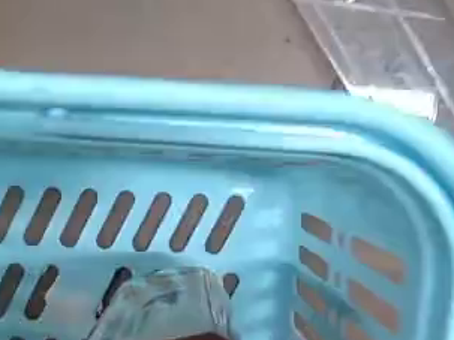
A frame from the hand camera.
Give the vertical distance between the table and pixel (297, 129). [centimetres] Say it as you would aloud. Eighteen centimetres.
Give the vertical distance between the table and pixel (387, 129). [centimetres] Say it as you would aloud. Eighteen centimetres.
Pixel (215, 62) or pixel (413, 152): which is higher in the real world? Pixel (413, 152).
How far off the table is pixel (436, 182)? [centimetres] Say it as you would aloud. Eighteen centimetres.
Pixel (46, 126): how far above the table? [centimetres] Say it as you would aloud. Seventeen centimetres.
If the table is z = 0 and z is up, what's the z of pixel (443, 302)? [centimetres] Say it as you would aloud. Seventeen centimetres.
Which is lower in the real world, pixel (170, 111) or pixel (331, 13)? Pixel (331, 13).
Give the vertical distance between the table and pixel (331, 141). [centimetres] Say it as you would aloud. Eighteen centimetres.
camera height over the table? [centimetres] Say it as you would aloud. Thirty-five centimetres.
